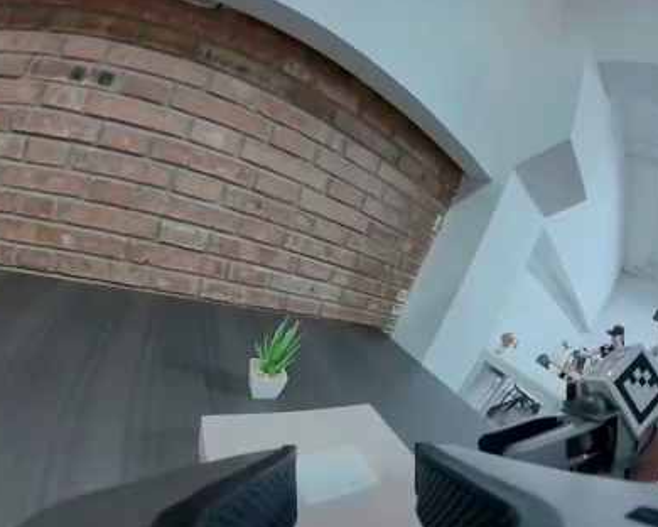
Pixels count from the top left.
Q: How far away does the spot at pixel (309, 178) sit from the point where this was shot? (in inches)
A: 26.8
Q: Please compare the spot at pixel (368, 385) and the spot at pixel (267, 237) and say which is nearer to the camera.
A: spot at pixel (368, 385)
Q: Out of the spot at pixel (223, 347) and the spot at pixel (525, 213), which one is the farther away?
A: spot at pixel (525, 213)
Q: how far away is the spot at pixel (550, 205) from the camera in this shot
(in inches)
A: 33.5
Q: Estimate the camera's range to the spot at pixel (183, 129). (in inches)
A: 20.6
